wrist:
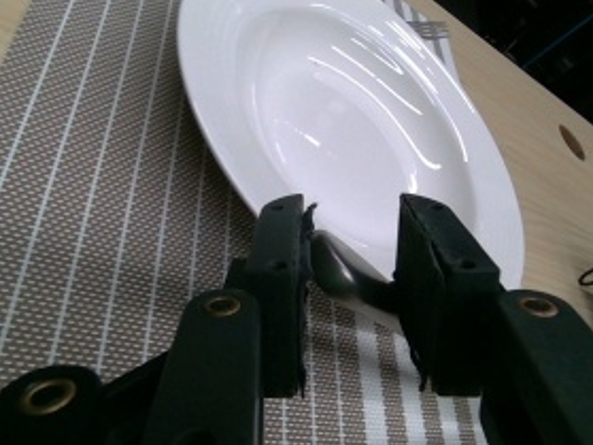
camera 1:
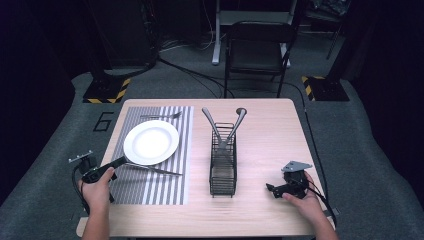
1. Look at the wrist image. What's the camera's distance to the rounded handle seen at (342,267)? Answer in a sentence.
The rounded handle seen at (342,267) is at a depth of 99 mm.
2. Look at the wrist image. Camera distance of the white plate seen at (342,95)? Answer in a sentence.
From the lens, the white plate seen at (342,95) is about 264 mm away.
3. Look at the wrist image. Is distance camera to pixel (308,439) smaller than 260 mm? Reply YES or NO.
YES
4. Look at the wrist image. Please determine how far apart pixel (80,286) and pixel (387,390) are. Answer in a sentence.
Taking depth into account, pixel (80,286) and pixel (387,390) are 127 mm apart.
